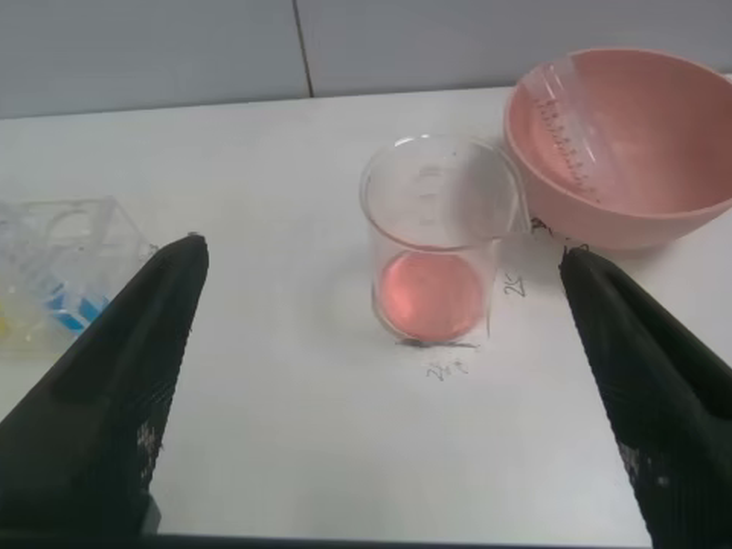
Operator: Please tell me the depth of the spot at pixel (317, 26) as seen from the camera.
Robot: ~40.2cm.
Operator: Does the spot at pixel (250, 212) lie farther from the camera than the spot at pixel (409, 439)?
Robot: Yes.
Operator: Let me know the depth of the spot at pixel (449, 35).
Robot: ~40.7cm.
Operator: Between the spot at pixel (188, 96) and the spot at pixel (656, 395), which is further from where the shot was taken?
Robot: The spot at pixel (188, 96).
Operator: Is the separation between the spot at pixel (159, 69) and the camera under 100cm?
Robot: Yes.
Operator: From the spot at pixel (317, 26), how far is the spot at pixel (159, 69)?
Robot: ~14.9cm.
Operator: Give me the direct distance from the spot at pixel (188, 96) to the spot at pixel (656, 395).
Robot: ~46.9cm.
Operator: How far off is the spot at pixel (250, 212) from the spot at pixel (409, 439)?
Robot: ~21.0cm.
